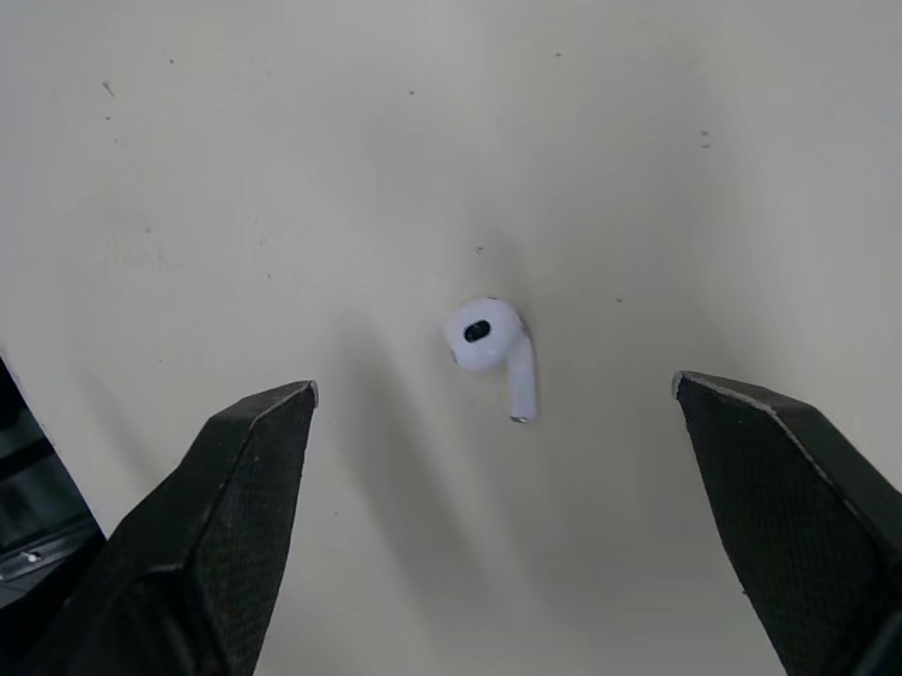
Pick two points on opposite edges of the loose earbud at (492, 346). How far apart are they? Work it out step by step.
Physical span ≈ 3.2 cm
Edge pixels: (470, 302), (530, 420)
Span in the image = √((530 − 470)² + (420 − 302)²) = 132 px
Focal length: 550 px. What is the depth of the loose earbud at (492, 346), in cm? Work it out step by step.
Depth = focal length × physical span / span in the image = 550 × 3.2 / 132 = 13.3 cm
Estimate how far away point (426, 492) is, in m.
0.143
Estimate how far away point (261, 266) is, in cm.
13.2
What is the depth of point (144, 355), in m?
0.140
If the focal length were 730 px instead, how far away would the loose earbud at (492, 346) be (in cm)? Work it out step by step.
Depth = focal length × physical span / span in the image = 730 × 3.2 / 132 = 17.7 cm
